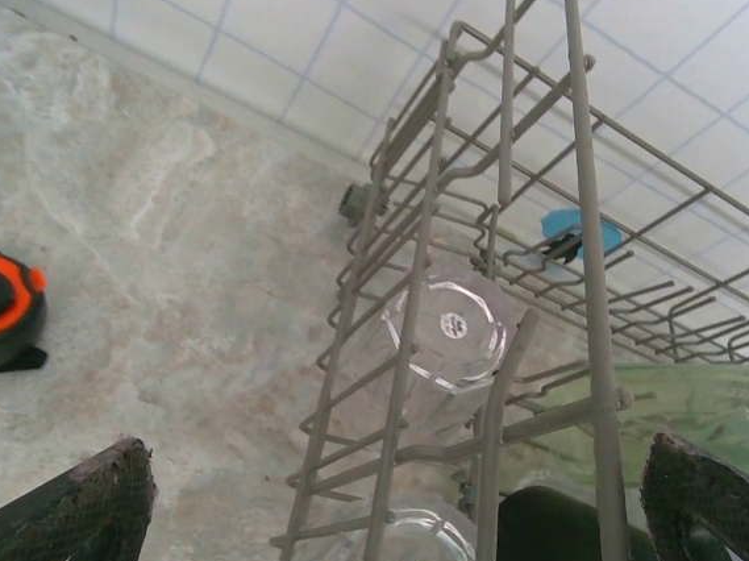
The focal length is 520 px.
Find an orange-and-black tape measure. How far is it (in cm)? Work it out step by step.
Location: (8, 289)
Opposite edges: (9, 257), (9, 370)
Span in pixels = 370 − 257 = 113 px
Actual span ≈ 5.7 cm
Depth = focal length × actual span ÷ span in pixels = 520 × 5.7 ÷ 113 = 26.2 cm
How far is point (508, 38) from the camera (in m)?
0.23
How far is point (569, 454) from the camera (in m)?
0.34
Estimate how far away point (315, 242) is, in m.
0.39
